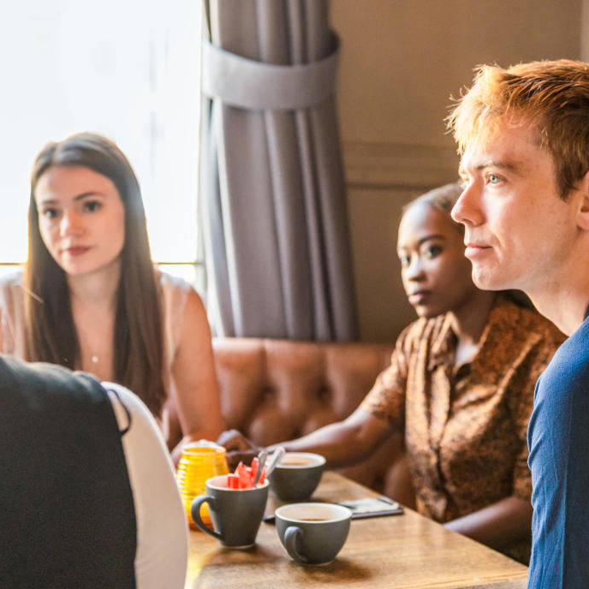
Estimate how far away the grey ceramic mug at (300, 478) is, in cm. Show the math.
Opposite edges: (269, 477), (322, 477)
Actual size across the view ≈ 9.4 cm
Size in the image = 322 - 269 = 53 px
Focal length ≈ 800 px
Depth = focal length · actual size / size in the image = 800 · 9.4 / 53 = 141.9 cm
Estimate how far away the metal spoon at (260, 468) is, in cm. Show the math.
Opposite edges: (264, 450), (254, 487)
Actual size across the view ≈ 6.2 cm
Size in the image = √((264 - 254)² + (487 - 450)²) = 38 px
Depth = focal length · actual size / size in the image = 800 · 6.2 / 38 = 130.5 cm
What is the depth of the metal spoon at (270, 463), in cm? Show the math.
Opposite edges: (279, 447), (255, 480)
Actual size across the view ≈ 7.0 cm
Size in the image = √((279 - 255)² + (480 - 447)²) = 41 px
Depth = focal length · actual size / size in the image = 800 · 7.0 / 41 = 136.6 cm
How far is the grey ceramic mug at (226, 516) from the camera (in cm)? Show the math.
Opposite edges: (190, 509), (266, 509)
Actual size across the view ≈ 10.8 cm
Size in the image = 266 - 190 = 76 px
Depth = focal length · actual size / size in the image = 800 · 10.8 / 76 = 113.7 cm
